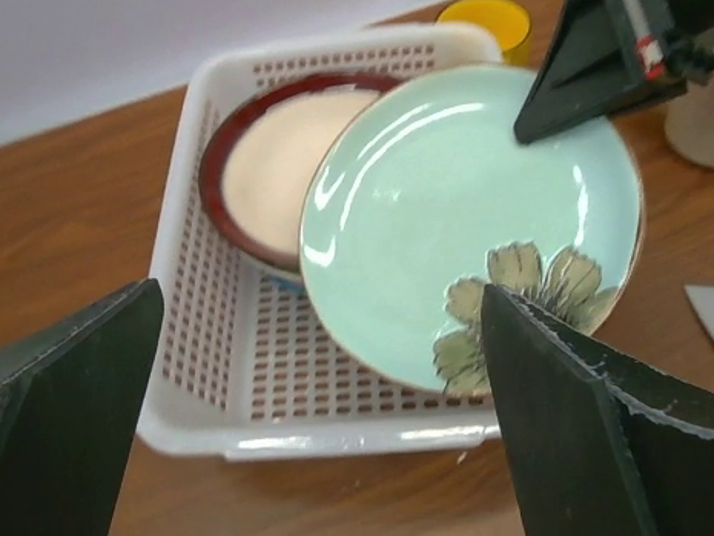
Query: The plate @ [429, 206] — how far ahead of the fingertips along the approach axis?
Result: Approximately 6.3 inches.
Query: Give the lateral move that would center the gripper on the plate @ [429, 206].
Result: Close to 2.2 inches to the right.
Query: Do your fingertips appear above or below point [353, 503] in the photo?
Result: The fingertips appear above point [353, 503] in the photo.
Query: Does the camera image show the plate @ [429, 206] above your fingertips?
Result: Yes.
